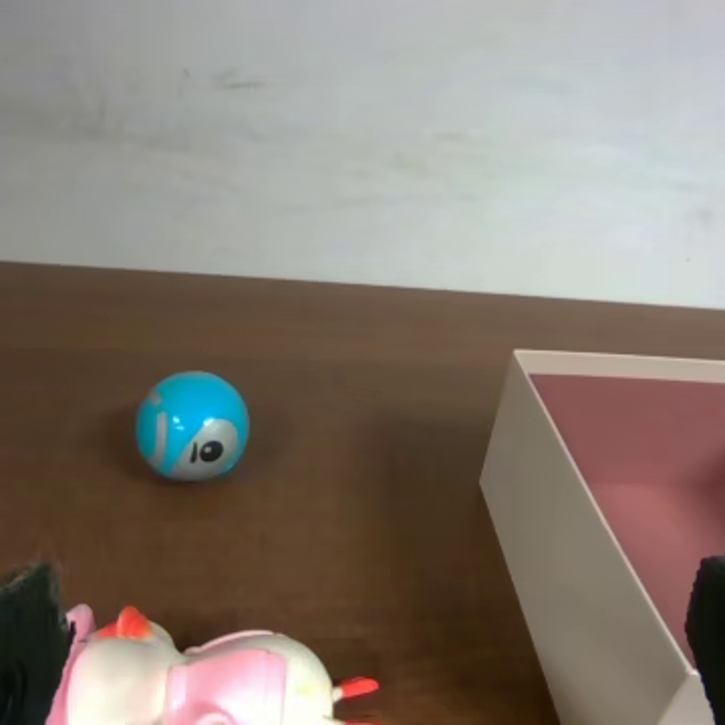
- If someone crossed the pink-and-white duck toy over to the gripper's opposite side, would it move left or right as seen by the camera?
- right
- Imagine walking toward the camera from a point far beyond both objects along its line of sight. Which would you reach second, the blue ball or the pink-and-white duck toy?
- the pink-and-white duck toy
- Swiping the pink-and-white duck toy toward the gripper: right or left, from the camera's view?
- right
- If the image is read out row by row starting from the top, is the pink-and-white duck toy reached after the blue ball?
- yes
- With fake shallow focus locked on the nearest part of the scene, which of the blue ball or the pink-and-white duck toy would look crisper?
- the pink-and-white duck toy
